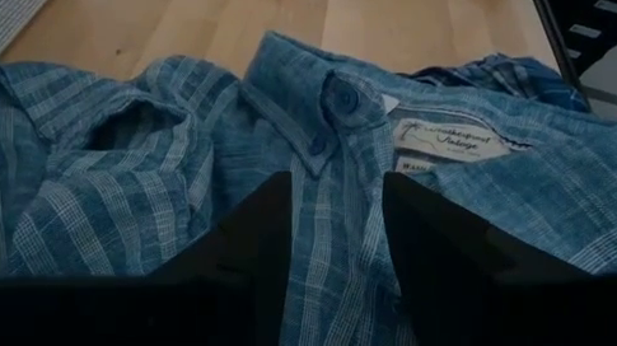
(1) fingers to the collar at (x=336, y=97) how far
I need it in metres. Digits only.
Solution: 0.068
